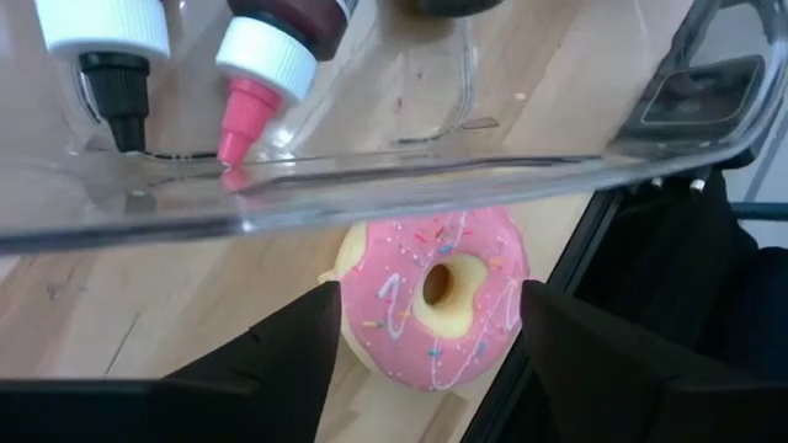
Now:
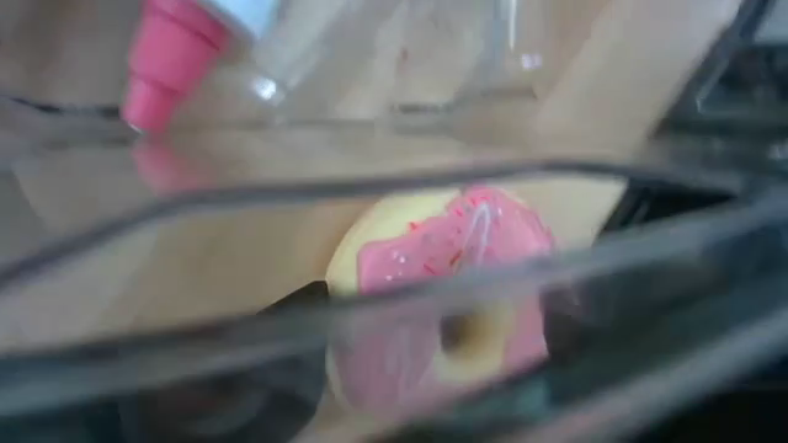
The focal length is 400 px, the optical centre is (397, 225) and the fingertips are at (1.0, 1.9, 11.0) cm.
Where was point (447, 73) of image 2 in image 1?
[431, 114]
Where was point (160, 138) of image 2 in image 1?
[241, 168]
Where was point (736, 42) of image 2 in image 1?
[670, 69]
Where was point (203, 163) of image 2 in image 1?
[271, 183]
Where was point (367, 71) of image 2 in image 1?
[373, 118]
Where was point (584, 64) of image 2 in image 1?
[539, 98]
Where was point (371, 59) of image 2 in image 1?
[375, 109]
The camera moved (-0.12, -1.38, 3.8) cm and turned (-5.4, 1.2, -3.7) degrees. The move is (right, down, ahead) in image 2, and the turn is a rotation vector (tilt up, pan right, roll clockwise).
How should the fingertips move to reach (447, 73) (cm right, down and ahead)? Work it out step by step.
In image 1: (431, 114)
Lens distortion: small
Without the rotation = (431, 114) rotated by (5.4, -1.2, 3.7) degrees = (432, 75)
Shift in x = 432 − 447 = -15 px
Pixels from centre = 432 − 397 = 35 px
Depth = (focal length × move right − pixels from centre × move ahead) ÷ shift = (400 × (-0.12) − 35 × 3.8) ÷ (-15) = (-48 − 133) ÷ (-15) = -181 ÷ (-15) = 12.1 cm
Right of the camera = (x − centre x) × depth ÷ focal length = (447 − 397) × 12.1 ÷ 400 = 1.5 cm
Down from the camera = (y − centre y) × depth ÷ focal length = (73 − 225) × 12.1 ÷ 400 = -4.6 cm
Offset = (right, down, depth) − fingertips = (1.5, -4.6, 12.1) − (1.0, 1.9, 11.0) = (0.5, -6.5, 1.1) cm
If I closed now, would that point be between the fingertips? no
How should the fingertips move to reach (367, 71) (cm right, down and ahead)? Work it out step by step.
In image 1: (373, 118)
Lens distortion: small
Without the rotation = (373, 118) rotated by (5.4, -1.2, 3.7) degrees = (372, 75)
Shift in x = 372 − 367 = 5 px, too small to triangulate
Depth ≈ 11.5 cm
Right of the camera = (x − centre x) × depth ÷ focal length = (367 − 397) × 11.5 ÷ 400 = -0.9 cm
Down from the camera = (y − centre y) × depth ÷ focal length = (71 − 225) × 11.5 ÷ 400 = -4.4 cm
Offset = (right, down, depth) − fingertips = (-0.9, -4.4, 11.5) − (1.0, 1.9, 11.0) = (-1.9, -6.3, 0.5) cm
If I closed now, would that point be between the fingertips? no
